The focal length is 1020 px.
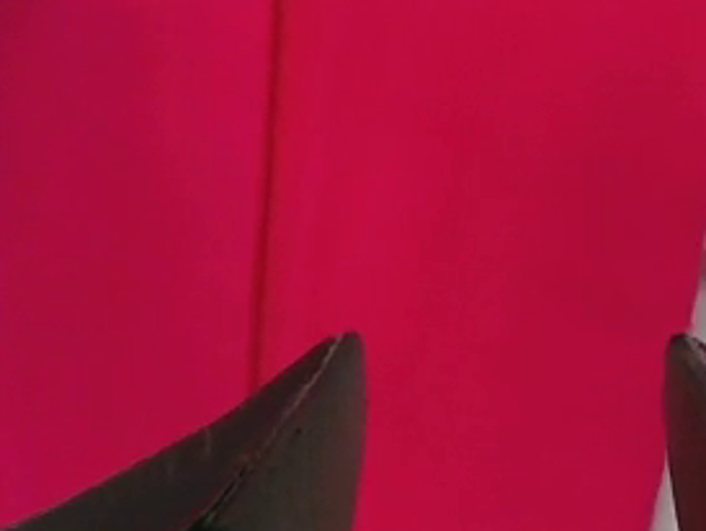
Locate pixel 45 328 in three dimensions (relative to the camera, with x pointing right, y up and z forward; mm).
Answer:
(-88, -18, 315)

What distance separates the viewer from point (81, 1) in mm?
295

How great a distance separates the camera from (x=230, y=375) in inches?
11.30

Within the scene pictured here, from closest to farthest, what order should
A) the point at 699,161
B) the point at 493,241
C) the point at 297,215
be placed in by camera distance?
the point at 699,161 < the point at 493,241 < the point at 297,215

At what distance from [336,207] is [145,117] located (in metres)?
0.064

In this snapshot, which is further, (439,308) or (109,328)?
(109,328)

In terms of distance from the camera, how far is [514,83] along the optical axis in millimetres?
238

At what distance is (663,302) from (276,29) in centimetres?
12.1

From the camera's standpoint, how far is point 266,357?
280 millimetres

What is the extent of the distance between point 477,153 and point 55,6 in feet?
0.438

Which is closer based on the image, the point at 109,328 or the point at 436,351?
the point at 436,351

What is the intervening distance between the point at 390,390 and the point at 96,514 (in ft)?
0.589

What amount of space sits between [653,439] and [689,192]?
0.059 meters

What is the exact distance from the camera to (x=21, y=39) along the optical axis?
30.6 cm

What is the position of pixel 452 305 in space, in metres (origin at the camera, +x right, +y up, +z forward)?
(0.025, -0.010, 0.252)

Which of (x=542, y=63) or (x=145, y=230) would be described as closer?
(x=542, y=63)

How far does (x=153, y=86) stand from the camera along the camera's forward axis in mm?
288

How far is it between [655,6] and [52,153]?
17.7 cm

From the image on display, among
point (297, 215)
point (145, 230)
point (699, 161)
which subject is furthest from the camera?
point (145, 230)

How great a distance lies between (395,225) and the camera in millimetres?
256

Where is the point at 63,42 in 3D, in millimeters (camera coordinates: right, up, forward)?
(-80, 63, 299)

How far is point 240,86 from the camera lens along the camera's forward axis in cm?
27.4

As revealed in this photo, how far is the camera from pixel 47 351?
315mm
